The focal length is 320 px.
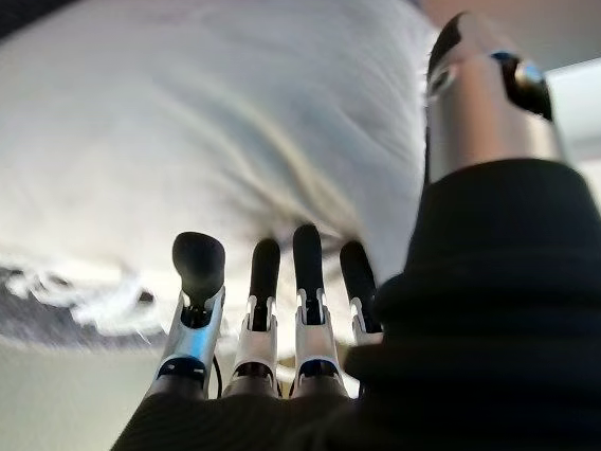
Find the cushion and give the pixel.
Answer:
(161, 123)

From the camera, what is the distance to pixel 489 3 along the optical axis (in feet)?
1.969

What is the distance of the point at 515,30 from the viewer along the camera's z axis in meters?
0.598

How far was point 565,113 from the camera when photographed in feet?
2.472

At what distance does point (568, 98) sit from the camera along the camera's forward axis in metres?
0.691

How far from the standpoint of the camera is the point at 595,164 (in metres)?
0.936
